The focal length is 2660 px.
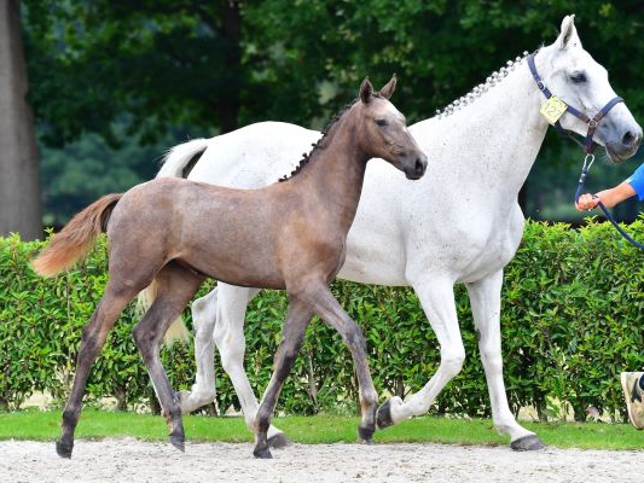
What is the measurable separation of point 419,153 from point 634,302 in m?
4.46

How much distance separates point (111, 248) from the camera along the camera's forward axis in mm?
14800

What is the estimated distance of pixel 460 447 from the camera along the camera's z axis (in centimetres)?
1619

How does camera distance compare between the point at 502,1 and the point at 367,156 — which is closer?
the point at 367,156

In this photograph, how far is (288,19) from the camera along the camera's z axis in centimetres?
3565

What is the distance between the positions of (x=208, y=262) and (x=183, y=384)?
4939mm

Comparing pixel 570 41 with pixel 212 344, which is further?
pixel 212 344

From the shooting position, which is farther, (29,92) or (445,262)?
(29,92)

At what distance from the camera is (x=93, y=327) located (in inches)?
576

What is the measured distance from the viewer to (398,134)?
13.8 metres

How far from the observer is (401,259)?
16.0 metres

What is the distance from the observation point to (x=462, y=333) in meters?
18.1

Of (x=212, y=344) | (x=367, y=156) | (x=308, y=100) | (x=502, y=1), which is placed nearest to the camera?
(x=367, y=156)

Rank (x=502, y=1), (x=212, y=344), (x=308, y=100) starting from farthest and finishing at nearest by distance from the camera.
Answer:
(x=308, y=100) > (x=502, y=1) > (x=212, y=344)

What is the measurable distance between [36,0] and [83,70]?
8.11 feet

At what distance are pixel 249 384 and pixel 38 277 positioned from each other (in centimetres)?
299

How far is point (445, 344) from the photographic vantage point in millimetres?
15393

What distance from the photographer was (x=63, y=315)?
19540mm

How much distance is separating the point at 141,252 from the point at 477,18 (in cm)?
1776

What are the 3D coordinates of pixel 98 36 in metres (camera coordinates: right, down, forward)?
(-3.87, -3.54, 46.05)

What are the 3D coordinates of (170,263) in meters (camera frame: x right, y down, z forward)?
(-0.86, 0.13, 15.24)

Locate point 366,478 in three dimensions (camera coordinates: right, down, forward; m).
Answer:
(0.23, 1.20, 13.47)

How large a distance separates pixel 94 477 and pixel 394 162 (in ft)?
7.39
